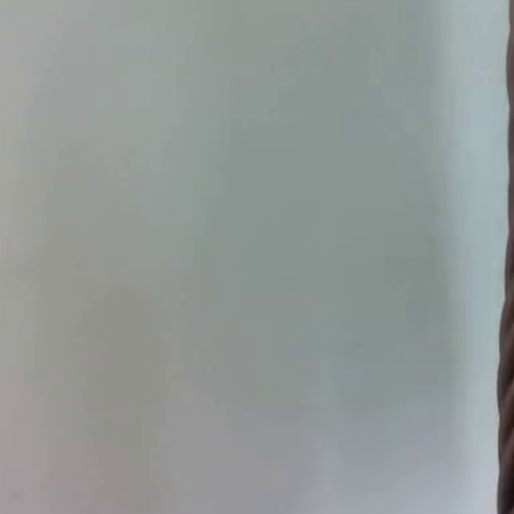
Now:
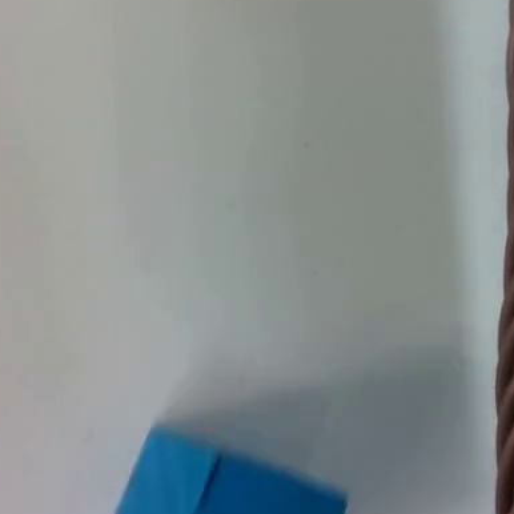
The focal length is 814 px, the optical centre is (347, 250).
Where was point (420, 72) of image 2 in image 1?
[242, 418]
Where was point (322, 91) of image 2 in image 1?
[100, 461]
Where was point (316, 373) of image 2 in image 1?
out of view
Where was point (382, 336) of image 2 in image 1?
out of view
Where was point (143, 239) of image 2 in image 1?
out of view
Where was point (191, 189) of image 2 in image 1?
out of view
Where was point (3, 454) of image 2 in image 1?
out of view
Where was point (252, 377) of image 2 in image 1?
out of view
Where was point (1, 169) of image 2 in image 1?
out of view
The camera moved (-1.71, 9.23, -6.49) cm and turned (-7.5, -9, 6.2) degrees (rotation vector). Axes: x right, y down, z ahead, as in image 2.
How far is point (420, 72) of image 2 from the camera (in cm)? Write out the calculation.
Same point in image 1: (242, 418)
Lens distortion: small
With the camera's turn undone = (242, 418) rotated by (7.5, 9, -6.2) degrees = (384, 312)
Disparity in y = 312 − 72 = 240 px
Pixels from centre = 312 − 250 = 62 px
Depth = (focal length × move down − pixels from centre × move ahead) / disparity = (814 × 9.23 − 62 × (-6.49)) / 240 = (7513.22 − (-402.38)) / 240 = 7915.6 / 240 = 33.0 cm
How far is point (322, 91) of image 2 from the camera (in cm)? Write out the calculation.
Same point in image 1: (100, 461)
Lens distortion: small
With the camera's turn undone = (100, 461) rotated by (7.5, 9, -6.2) degrees = (256, 363)
Disparity in y = 363 − 91 = 272 px
Pixels from centre = 363 − 250 = 113 px
Depth = (focal length × move down − pixels from centre × move ahead) / disparity = (814 × 9.23 − 113 × (-6.49)) / 272 = (7513.22 − (-733.37)) / 272 = 8246.59 / 272 = 30.3 cm
